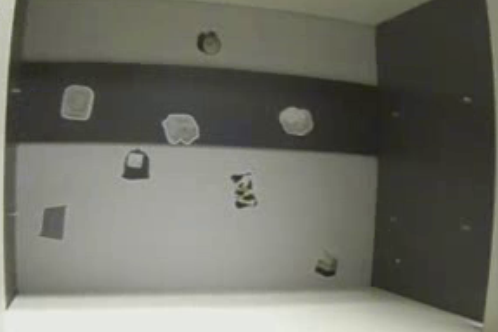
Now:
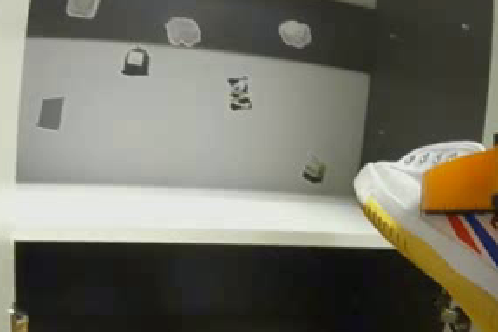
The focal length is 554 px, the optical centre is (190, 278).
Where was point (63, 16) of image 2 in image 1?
[58, 119]
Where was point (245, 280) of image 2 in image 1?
out of view
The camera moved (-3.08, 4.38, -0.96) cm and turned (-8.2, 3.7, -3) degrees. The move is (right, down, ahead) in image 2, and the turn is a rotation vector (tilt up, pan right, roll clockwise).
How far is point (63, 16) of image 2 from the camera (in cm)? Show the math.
Same point in image 1: (58, 119)
Lens distortion: too large to triangulate
Depth ≈ 59.2 cm
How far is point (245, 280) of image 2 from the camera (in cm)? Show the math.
Same point in image 1: out of view, so can't triangulate
Depth ≈ 75.5 cm
